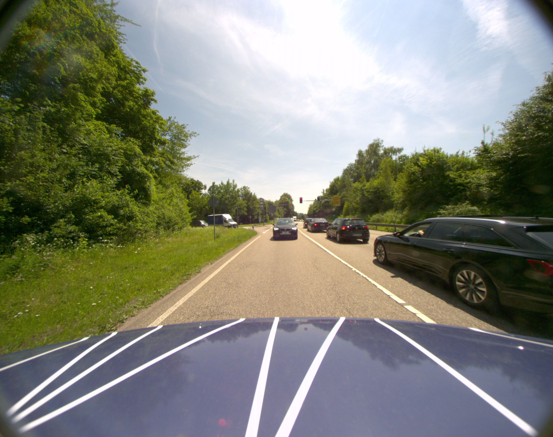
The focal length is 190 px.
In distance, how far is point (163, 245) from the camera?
1072 cm

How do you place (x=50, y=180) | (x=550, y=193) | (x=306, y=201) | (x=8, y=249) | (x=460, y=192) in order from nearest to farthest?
(x=8, y=249), (x=50, y=180), (x=550, y=193), (x=460, y=192), (x=306, y=201)

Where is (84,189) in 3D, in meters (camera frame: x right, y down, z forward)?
(-6.88, -1.12, 6.93)

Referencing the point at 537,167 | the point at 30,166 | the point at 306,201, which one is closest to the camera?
the point at 30,166

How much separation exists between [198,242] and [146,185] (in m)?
4.47

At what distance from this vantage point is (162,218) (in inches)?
520

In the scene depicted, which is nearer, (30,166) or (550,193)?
(30,166)

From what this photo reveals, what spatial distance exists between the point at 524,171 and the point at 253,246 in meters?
16.6

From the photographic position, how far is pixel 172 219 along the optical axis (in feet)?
45.3

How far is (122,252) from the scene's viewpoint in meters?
7.75

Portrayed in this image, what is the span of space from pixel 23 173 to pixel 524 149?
71.4 ft

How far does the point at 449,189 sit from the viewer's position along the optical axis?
17354 mm

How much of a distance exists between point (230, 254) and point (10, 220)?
6.70 meters

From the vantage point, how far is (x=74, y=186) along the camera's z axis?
23.5 ft

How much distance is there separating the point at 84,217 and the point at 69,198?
998 millimetres

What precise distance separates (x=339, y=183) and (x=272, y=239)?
50.1 metres

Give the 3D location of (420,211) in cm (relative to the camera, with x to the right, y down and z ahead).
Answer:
(1435, -87, 1951)

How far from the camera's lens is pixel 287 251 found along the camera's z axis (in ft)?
32.2

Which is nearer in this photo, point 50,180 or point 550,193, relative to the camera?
point 50,180

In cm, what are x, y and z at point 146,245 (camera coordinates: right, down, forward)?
(-634, 117, 938)

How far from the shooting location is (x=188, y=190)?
75.5 m

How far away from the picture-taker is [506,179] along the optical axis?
458 inches
